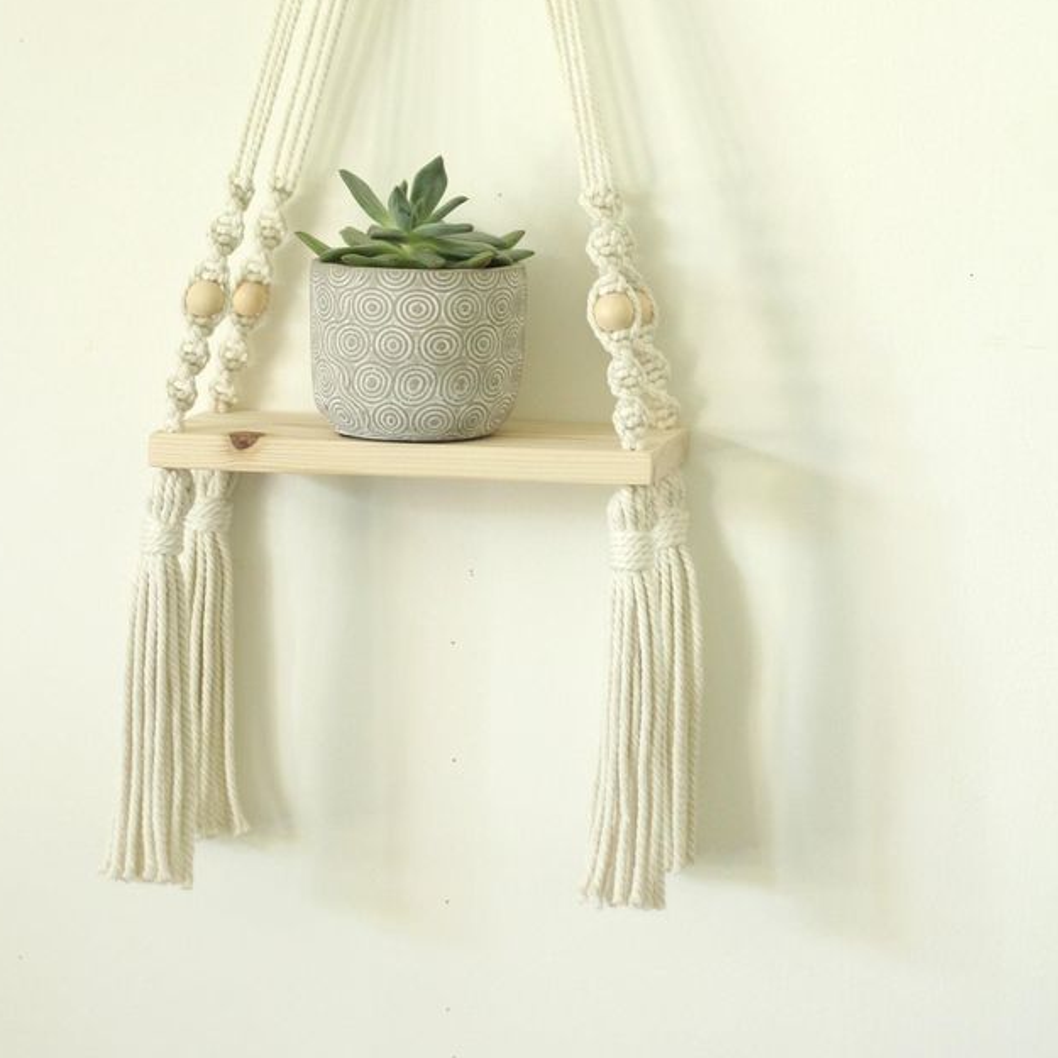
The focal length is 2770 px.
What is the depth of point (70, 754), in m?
1.438
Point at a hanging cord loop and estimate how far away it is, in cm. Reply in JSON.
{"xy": [288, 112], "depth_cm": 139.7}
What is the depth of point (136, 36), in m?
1.433
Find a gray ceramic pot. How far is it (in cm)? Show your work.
Position in the image: (415, 349)
Edge pixels: (312, 349), (522, 349)
Size in pixels = 522 − 312 = 210 px
Actual size ≈ 9.9 cm
Distance = focal length × actual size ÷ size in pixels = 2770 × 9.9 ÷ 210 = 130.6 cm
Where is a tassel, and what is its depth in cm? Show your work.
Position in the image: (647, 701)
Edge pixels: (640, 903), (666, 476)
Size in pixels = √((666 − 640)² + (903 − 476)²) = 428 px
Actual size ≈ 20.3 cm
Distance = focal length × actual size ÷ size in pixels = 2770 × 20.3 ÷ 428 = 131.4 cm
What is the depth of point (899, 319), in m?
1.344
